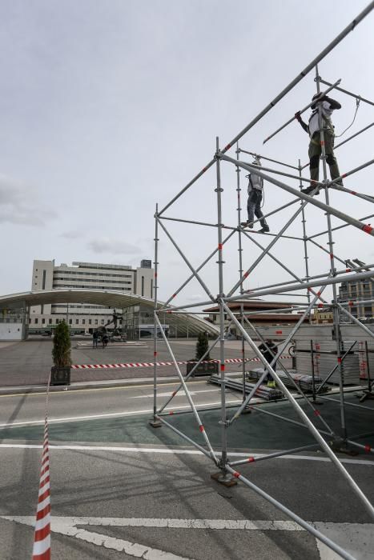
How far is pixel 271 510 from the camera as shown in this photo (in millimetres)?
3846

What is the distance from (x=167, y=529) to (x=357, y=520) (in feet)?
6.93

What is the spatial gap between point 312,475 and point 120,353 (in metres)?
22.8

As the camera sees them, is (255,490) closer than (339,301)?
Yes

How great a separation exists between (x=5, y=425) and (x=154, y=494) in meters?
4.79

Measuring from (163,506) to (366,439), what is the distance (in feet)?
15.6

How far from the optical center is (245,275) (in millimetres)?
5086

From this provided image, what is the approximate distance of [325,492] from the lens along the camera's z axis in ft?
13.9

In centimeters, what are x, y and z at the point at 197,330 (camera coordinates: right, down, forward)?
(185, 905, 5784)

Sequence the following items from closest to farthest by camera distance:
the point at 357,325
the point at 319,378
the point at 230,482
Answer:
the point at 230,482
the point at 357,325
the point at 319,378

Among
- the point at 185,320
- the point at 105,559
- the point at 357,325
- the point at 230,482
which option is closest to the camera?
the point at 105,559

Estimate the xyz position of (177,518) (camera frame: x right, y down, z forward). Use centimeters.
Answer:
(-11, 267, 364)

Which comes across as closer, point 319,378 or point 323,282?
point 323,282

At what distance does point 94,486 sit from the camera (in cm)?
438

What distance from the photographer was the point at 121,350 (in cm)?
2970

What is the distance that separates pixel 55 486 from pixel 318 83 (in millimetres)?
7974

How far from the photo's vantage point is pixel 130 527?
11.3ft

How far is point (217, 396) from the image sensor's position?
10445 millimetres

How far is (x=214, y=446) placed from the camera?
237 inches

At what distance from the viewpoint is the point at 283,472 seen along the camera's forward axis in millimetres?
4855

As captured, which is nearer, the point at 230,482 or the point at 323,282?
the point at 323,282

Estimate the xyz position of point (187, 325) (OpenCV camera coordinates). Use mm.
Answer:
(0, 7783, 55906)

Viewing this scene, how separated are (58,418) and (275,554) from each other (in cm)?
616
